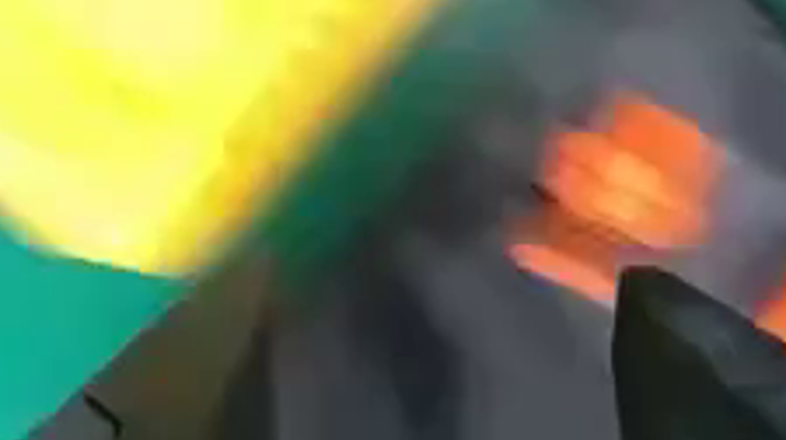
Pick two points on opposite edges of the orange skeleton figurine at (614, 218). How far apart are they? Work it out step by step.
Actual span ~ 3.4 cm
Endpoints: (583, 290), (661, 111)
Span in pixels = sqrt((661 - 583)**2 + (290 - 111)**2) = 195 px
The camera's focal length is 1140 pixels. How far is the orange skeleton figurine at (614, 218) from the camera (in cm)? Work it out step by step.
Distance from the camera = focal length * actual span / span in pixels = 1140 * 3.4 / 195 = 19.9 cm
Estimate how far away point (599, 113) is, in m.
0.195
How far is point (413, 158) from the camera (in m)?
0.196
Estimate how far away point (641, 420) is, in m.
0.096
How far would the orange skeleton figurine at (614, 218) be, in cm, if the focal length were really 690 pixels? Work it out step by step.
Distance from the camera = focal length * actual span / span in pixels = 690 * 3.4 / 195 = 12.0 cm
